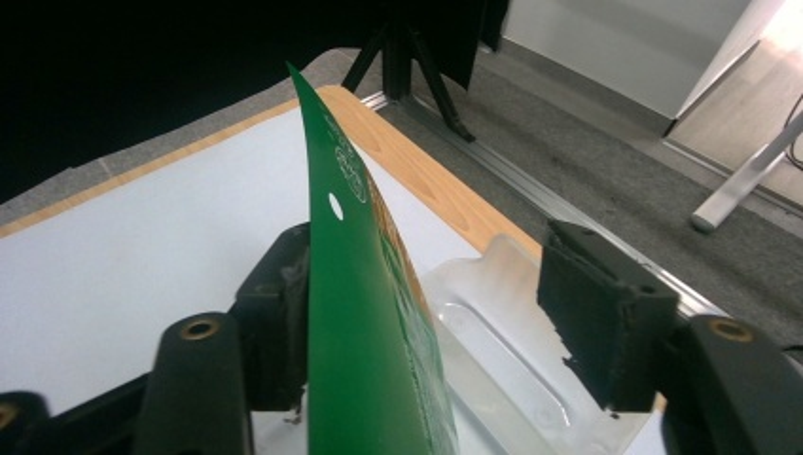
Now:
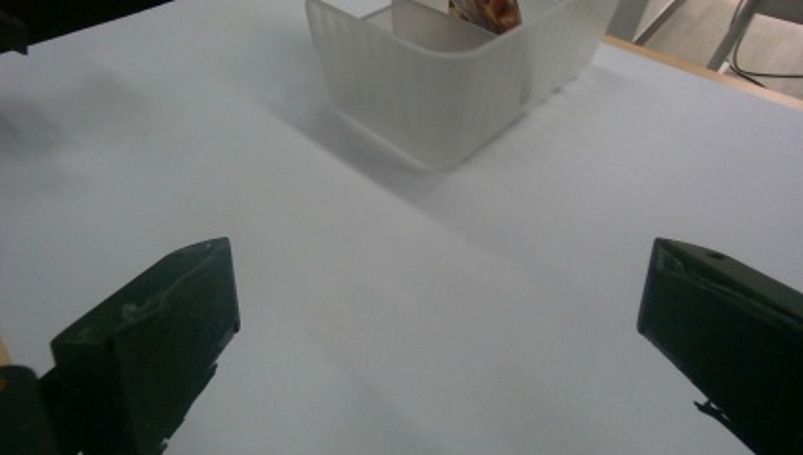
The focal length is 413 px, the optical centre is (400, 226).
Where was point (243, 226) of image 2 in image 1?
out of view
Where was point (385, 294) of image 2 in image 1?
out of view
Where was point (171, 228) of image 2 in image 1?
out of view
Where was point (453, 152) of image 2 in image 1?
out of view
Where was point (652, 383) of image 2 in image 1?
out of view
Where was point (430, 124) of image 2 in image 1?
out of view
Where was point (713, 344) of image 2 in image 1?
on the gripper
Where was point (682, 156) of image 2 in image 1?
out of view
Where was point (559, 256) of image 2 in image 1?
out of view
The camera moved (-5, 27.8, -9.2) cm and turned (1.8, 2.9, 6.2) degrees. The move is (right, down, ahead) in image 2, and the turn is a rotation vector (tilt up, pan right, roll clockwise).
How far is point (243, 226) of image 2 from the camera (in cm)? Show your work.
Match in image 1: out of view, so can't triangulate
Depth ≈ 26.3 cm
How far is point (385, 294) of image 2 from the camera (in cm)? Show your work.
Match in image 1: out of view, so can't triangulate
Depth ≈ 23.2 cm
